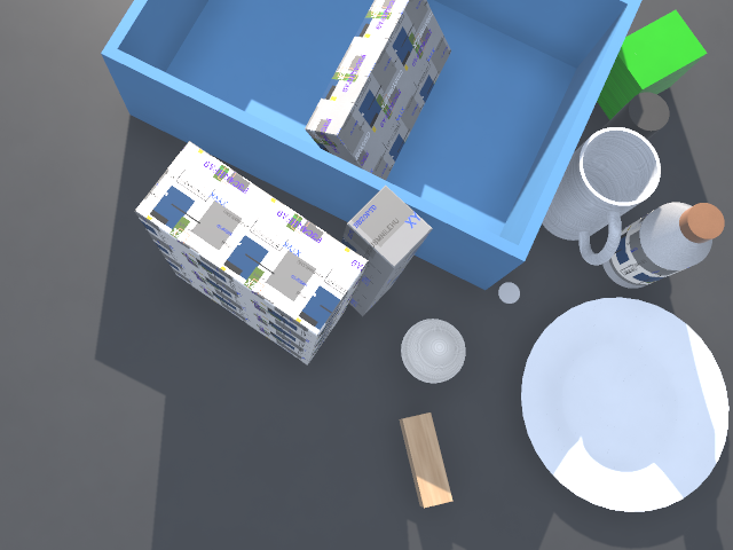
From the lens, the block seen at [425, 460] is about 0.67 m away.
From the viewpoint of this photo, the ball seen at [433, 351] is 0.65 m away.
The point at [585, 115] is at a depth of 0.64 m.
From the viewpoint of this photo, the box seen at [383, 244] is 0.51 m away.
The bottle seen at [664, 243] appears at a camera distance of 0.64 m.
